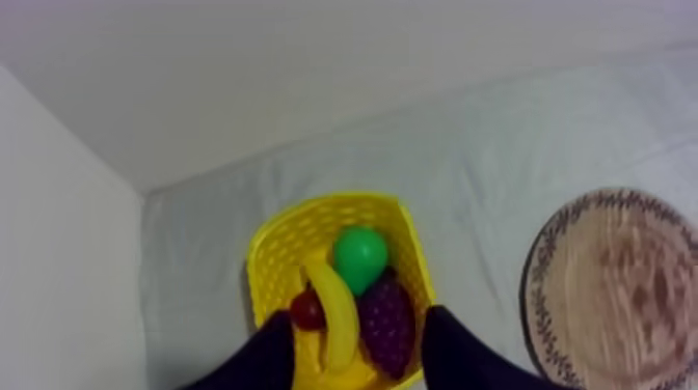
Does the yellow banana at x=333, y=312 fall at a range of less than 8 inches from the camera?
Nope
Guess how far the yellow basket at x=272, y=259 is from the lens.
18.2 inches
Compare the depth of the spot at pixel x=5, y=199 and the spot at pixel x=44, y=183. Which is farther?
The spot at pixel x=44, y=183
Depth ordering question: the spot at pixel x=116, y=259 in front of the spot at pixel x=400, y=111 relative to the camera?
Yep
